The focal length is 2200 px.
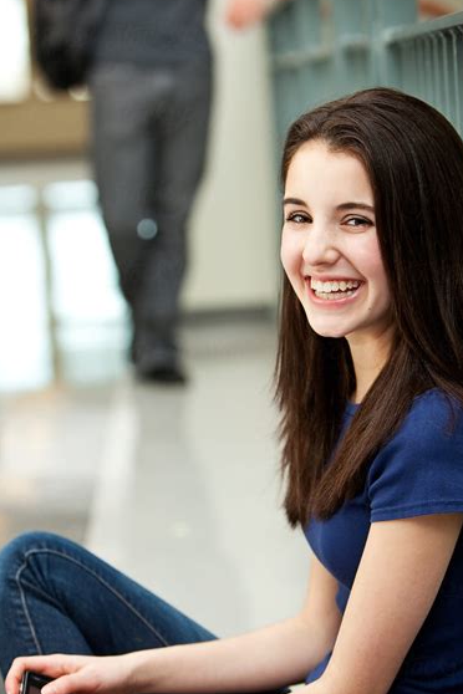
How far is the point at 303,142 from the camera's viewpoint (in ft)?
6.54

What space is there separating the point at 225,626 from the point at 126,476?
154cm

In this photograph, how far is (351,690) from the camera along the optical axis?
187cm

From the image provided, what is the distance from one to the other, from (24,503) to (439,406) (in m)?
2.90

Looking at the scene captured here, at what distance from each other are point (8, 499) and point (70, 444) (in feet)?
2.43

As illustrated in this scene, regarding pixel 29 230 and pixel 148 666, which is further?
pixel 29 230

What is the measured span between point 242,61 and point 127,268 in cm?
149

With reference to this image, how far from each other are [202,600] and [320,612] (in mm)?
1386

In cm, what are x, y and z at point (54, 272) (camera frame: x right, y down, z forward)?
(-80, -33, 988)

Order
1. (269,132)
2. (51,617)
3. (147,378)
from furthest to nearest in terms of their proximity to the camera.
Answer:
(269,132), (147,378), (51,617)

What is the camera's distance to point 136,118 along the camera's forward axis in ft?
21.2

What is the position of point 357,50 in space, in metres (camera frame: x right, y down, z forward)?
(0.23, -0.55, 4.05)

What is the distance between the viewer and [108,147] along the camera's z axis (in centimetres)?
648

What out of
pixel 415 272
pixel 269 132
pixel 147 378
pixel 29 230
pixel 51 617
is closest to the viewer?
pixel 415 272

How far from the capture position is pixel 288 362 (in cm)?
220

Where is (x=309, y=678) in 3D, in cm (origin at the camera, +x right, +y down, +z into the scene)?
(8, 33, 217)

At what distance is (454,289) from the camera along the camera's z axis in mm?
1887

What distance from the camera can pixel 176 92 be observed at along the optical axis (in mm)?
6528

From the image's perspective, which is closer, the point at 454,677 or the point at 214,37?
the point at 454,677

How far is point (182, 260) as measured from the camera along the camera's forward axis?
21.9 ft

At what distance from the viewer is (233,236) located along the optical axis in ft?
26.5

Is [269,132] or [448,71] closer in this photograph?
[448,71]

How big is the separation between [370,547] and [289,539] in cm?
231
